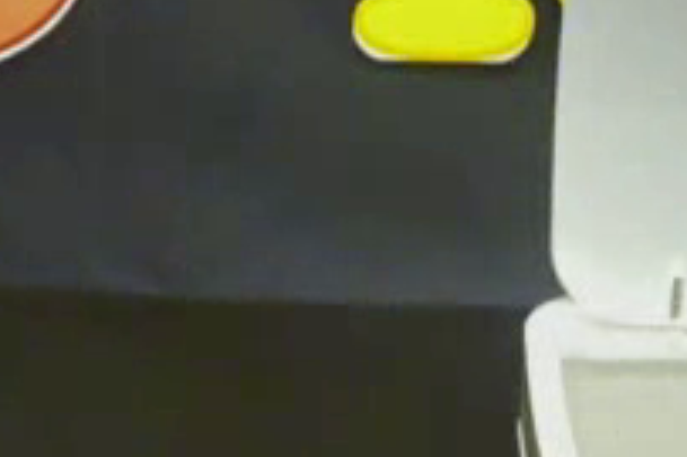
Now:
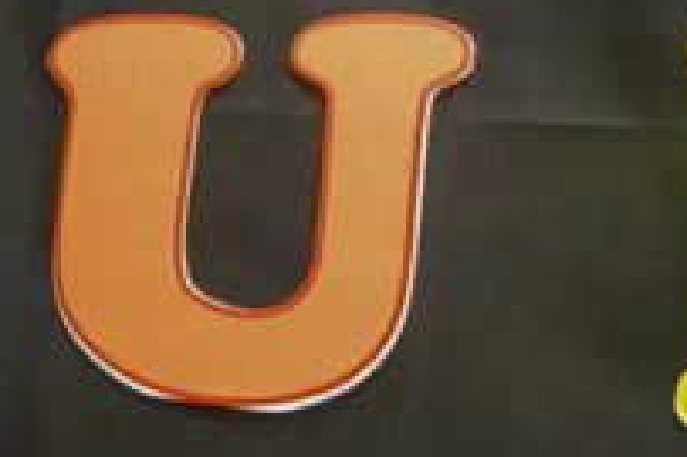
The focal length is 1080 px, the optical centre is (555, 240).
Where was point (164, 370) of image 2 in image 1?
out of view
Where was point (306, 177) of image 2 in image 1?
out of view
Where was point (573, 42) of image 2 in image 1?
out of view
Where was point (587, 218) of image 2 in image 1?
out of view
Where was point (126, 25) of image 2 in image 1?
out of view
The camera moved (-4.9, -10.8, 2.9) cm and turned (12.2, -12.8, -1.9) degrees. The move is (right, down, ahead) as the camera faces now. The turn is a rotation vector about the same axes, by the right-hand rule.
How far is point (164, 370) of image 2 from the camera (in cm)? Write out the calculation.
Same point in image 1: out of view, so can't triangulate
Estimated depth ≈ 66.2 cm
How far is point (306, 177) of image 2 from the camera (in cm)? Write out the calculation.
Same point in image 1: out of view, so can't triangulate
Estimated depth ≈ 65.8 cm
